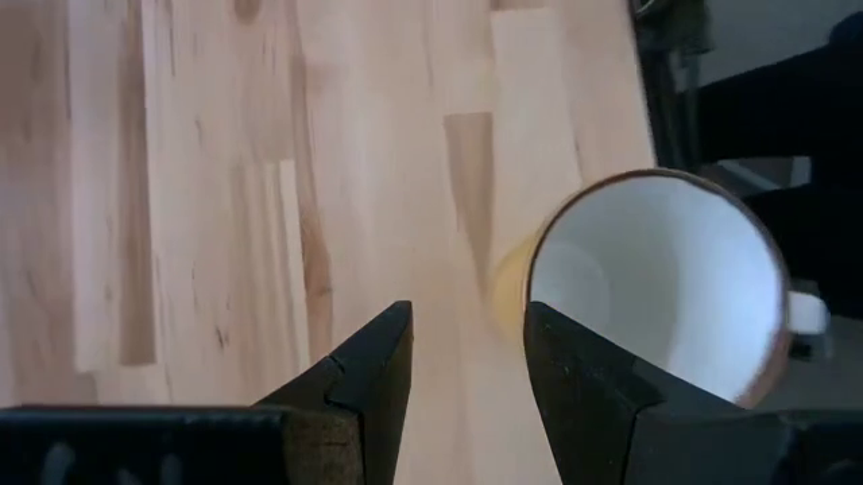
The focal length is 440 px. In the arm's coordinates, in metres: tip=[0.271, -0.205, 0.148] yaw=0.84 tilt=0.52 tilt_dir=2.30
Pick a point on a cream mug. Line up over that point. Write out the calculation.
Cream mug: at (688, 237)
Spot straight below the gripper: (437, 322)
Gap right in the picture ≈ 0.095 m
Gap up in the picture ≈ 0.032 m
Picture right, in the arm's axes = (cos(yaw), sin(yaw)) = (cos(0.84), sin(0.84)) = (0.667, 0.745)
Picture up, in the arm's axes = (-sin(yaw), cos(yaw)) = (-0.745, 0.667)
Move = gap right × picture right + gap up × picture up = 0.095 × (0.667, 0.745) + 0.032 × (-0.745, 0.667) = (0.040, 0.092) m
Goal = tip + move = (0.271, -0.205) + (0.040, 0.092) = (0.311, -0.113) m
Distance to move = √(0.040² + 0.092²) = 0.100 m
Lined up before the move (within 0.02 m)? 0.100 ≥ 0.02, so no
